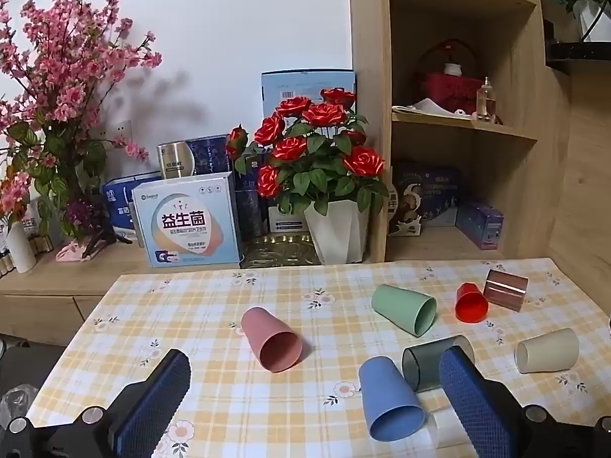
> Which piece, right or left, would the pink cup at (x=260, y=327) land in if the picture were sliced top to bottom at a point between the beige cup at (x=551, y=352) and the pink cup at (x=260, y=327)?
left
> If a text caption were centered exactly between the green cup at (x=409, y=309) and the beige cup at (x=551, y=352), on which side of the caption would the beige cup at (x=551, y=352) be: left or right?
right
> Moving straight at a fixed speed, which of the beige cup at (x=551, y=352) or the red cup at (x=470, y=302) would take the camera fewer seconds to touch?
the beige cup
> To place a cup beside the green cup at (x=409, y=309) on the side away from the pink cup at (x=260, y=327), should it go left or right of the green cup at (x=409, y=309) in the image?
right
